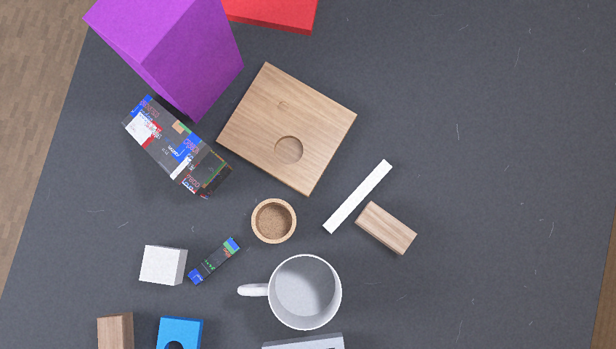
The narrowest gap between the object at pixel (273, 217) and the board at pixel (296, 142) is 0.8 in.
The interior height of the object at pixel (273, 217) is 1.5 in.
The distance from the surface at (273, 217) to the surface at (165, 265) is 5.6 in.
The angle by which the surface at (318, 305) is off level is 0 deg.
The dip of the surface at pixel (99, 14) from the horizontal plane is 0 deg.
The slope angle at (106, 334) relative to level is 0 deg.
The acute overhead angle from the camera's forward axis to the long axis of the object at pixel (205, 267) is 49 deg.
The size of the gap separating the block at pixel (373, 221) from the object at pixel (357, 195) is 0.3 in.
